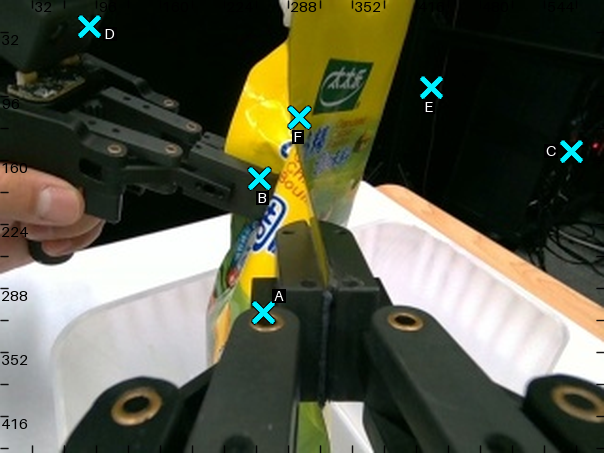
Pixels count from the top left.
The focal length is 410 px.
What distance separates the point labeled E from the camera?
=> Around 126 cm.
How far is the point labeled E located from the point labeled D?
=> Around 124 cm.
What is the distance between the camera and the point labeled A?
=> Around 7 cm.
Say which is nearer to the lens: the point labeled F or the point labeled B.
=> The point labeled F.
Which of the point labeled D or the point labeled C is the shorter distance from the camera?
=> The point labeled D.
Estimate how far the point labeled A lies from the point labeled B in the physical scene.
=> Around 10 cm.
